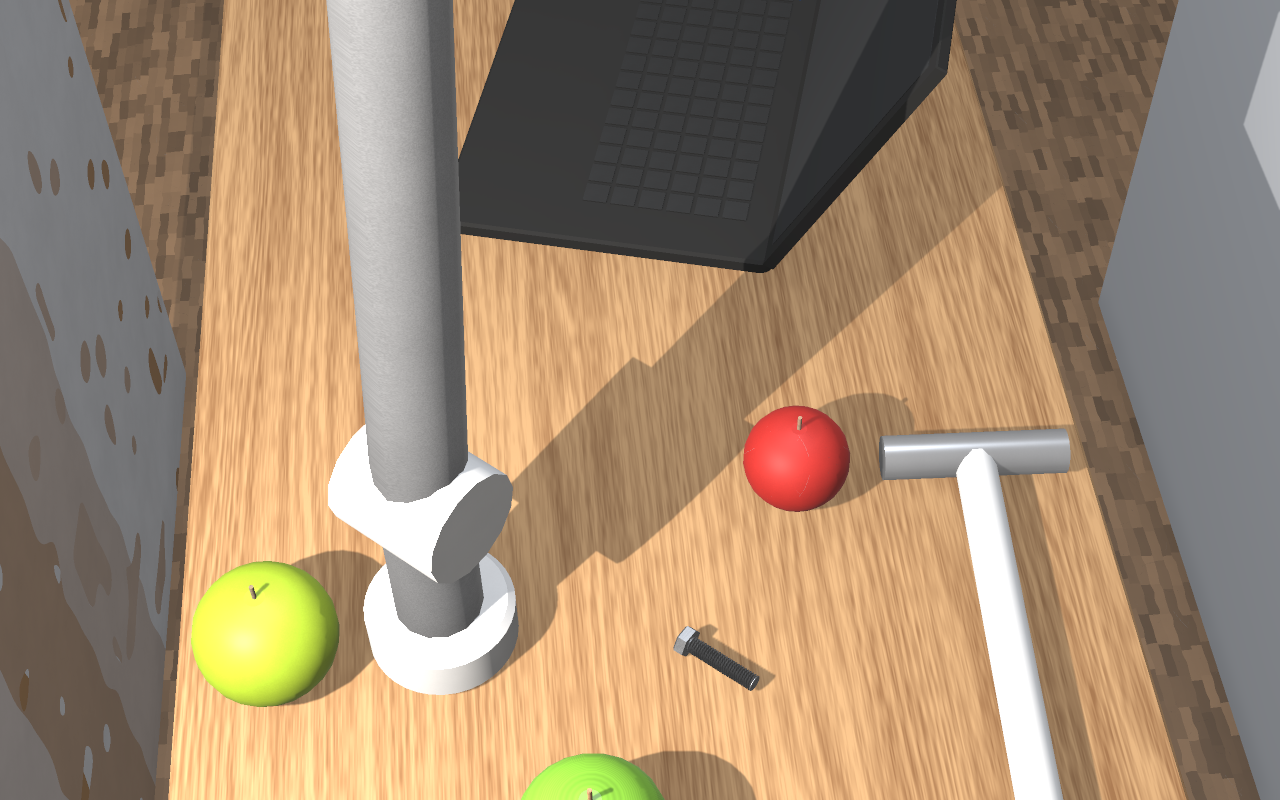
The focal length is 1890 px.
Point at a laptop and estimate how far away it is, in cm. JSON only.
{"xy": [690, 121], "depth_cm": 131.8}
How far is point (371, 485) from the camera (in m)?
0.946
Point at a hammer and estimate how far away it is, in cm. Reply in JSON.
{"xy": [996, 573], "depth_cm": 106.6}
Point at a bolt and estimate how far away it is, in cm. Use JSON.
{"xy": [714, 658], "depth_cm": 104.9}
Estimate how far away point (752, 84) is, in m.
1.341
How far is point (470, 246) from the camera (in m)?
1.263
